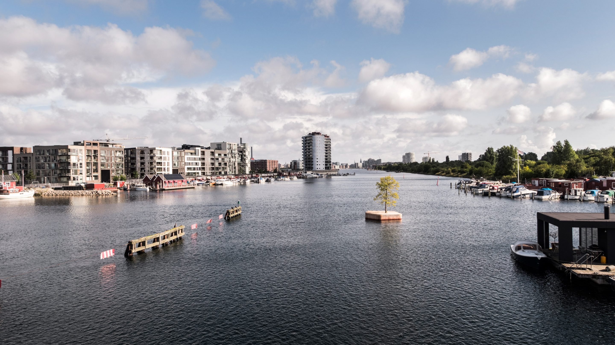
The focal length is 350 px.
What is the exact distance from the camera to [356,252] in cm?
4734

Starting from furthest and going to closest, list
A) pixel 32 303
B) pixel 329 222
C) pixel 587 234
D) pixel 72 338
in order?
pixel 329 222, pixel 587 234, pixel 32 303, pixel 72 338

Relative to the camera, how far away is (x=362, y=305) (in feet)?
99.7

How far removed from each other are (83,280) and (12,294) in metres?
5.67

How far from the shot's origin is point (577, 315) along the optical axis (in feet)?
92.5

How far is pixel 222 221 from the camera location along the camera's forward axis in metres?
77.0

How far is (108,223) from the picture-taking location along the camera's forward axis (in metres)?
72.4

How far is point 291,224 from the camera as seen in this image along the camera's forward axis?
70.2 m

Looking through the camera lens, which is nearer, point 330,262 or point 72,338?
point 72,338

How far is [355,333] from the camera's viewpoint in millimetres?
25797

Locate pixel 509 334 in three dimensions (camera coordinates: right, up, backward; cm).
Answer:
(1462, -1171, -2555)

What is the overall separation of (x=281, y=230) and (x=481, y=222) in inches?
1550

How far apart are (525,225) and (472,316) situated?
4638 cm

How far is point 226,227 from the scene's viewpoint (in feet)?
227

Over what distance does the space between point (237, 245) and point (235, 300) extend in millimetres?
21560

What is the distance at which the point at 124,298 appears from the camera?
3212 centimetres

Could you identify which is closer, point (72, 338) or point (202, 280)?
point (72, 338)

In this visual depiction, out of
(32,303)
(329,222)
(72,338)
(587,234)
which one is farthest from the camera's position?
(329,222)

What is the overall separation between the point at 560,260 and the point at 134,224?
70.0 meters

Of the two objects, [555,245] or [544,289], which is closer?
[544,289]

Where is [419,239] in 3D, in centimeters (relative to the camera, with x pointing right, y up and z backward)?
(1738, -1048, -5506)

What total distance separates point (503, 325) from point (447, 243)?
26.5 m

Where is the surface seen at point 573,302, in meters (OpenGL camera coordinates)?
(22.84, -11.22, -30.41)
